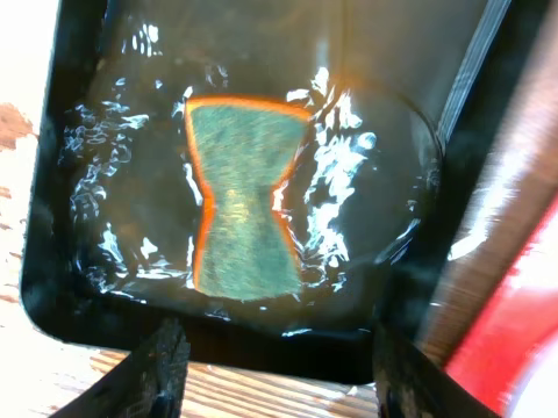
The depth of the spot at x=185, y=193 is 18.9 cm.
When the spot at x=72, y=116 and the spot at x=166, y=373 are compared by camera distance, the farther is the spot at x=72, y=116.
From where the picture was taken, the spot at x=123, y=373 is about 6.8 cm away.
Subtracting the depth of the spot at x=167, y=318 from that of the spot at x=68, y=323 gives -2.8 cm.
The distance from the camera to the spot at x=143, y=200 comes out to 18.7 cm.
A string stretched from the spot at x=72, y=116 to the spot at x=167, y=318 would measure 10.9 cm.
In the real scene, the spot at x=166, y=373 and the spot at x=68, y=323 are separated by 11.9 cm, point to point.
